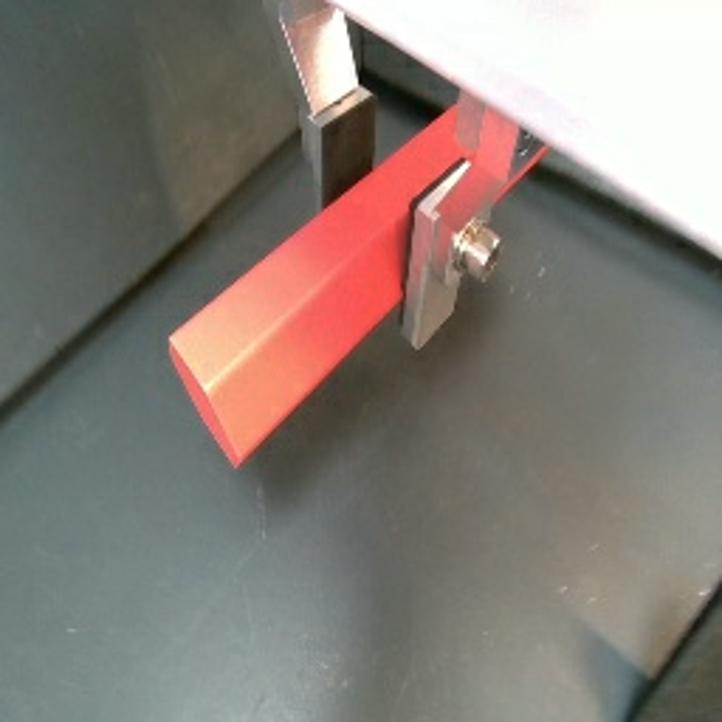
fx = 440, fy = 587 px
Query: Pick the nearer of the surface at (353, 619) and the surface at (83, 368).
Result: the surface at (353, 619)
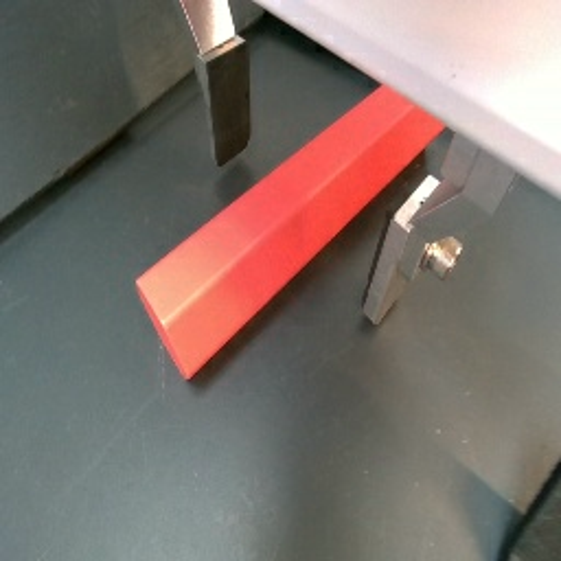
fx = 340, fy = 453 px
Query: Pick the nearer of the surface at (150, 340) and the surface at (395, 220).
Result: the surface at (395, 220)
